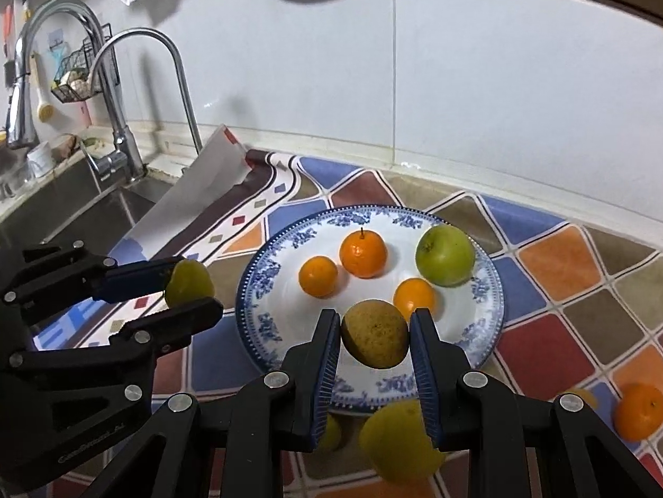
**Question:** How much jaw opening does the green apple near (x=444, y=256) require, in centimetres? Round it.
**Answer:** 5

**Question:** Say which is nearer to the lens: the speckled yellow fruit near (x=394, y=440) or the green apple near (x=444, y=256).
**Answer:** speckled yellow fruit

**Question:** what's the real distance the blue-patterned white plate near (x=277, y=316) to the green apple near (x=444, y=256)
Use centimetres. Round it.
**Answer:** 14

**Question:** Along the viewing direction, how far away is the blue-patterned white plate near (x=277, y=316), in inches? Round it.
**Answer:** 10

